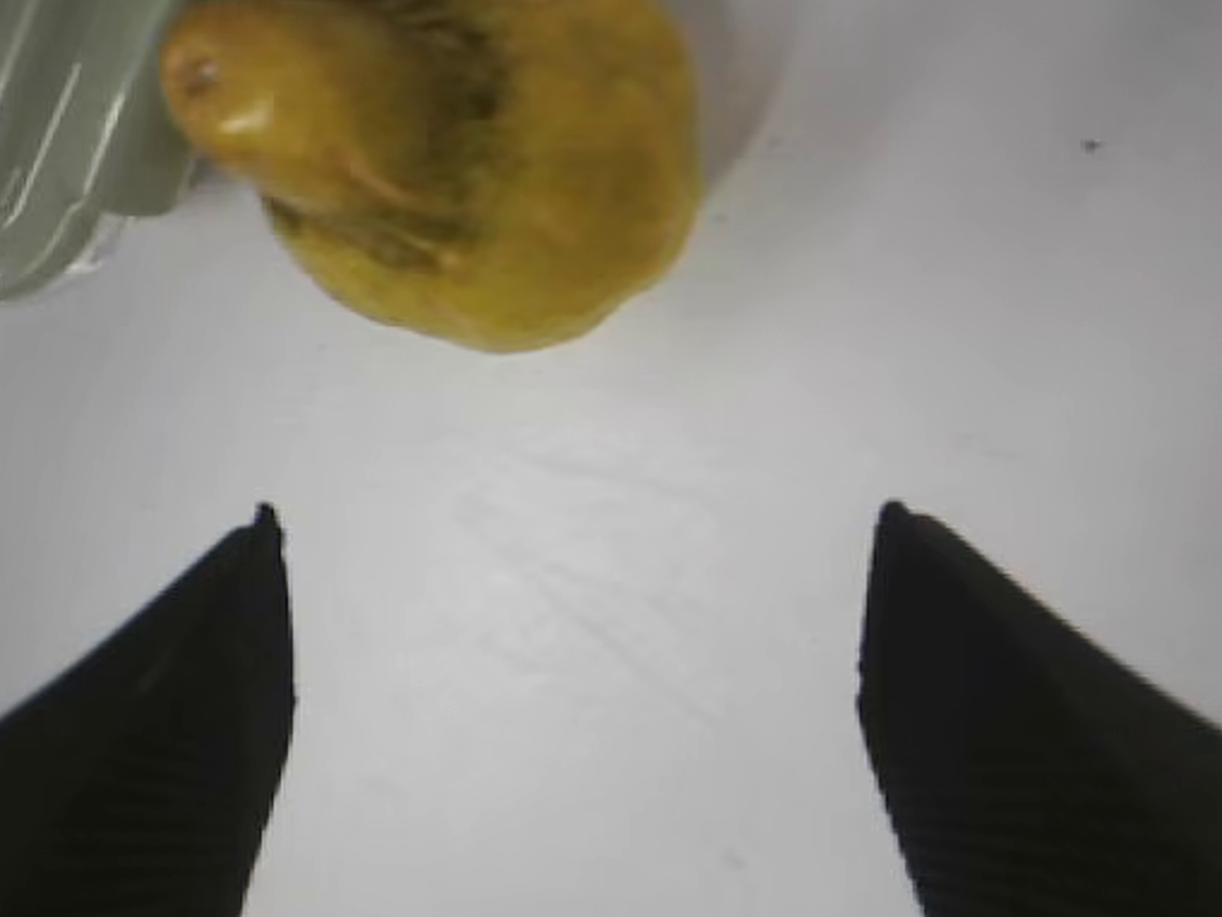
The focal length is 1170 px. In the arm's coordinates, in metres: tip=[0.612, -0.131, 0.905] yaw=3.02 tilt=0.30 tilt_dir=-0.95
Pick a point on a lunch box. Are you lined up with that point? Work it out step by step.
Lunch box: at (30, 30)
Going straight down, the gripper lands at: (679, 361)
Error right in the image ≈ -0.098 m
Error up in the image ≈ 0.059 m
Image right, in the arm's axes = (cos(yaw), sin(yaw)) = (cos(3.02), sin(3.02)) = (-0.993, 0.121)
Image up, in the arm's axes = (-sin(yaw), cos(yaw)) = (-0.121, -0.993)
Move = error right × image right + error up × image up = -0.098 × (-0.993, 0.121) + 0.059 × (-0.121, -0.993) = (0.090, -0.070) m
Goal = tip + move = (0.612, -0.131) + (0.090, -0.070) = (0.702, -0.201) m
Distance to move = √(0.090² + (-0.070)²) = 0.114 m
Lined up (within 0.02 m)? 0.114 ≥ 0.02, so no
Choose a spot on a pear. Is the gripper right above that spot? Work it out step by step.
Pear: at (486, 126)
Going straight down, the gripper lands at: (679, 361)
Error right in the image ≈ -0.023 m
Error up in the image ≈ 0.046 m
Image right, in the arm's axes = (cos(yaw), sin(yaw)) = (cos(3.02), sin(3.02)) = (-0.993, 0.121)
Image up, in the arm's axes = (-sin(yaw), cos(yaw)) = (-0.121, -0.993)
Move = error right × image right + error up × image up = -0.023 × (-0.993, 0.121) + 0.046 × (-0.121, -0.993) = (0.017, -0.048) m
Goal = tip + move = (0.612, -0.131) + (0.017, -0.048) = (0.629, -0.179) m
Distance to move = √(0.017² + (-0.048)²) = 0.051 m
Lined up (within 0.02 m)? 0.051 ≥ 0.02, so no
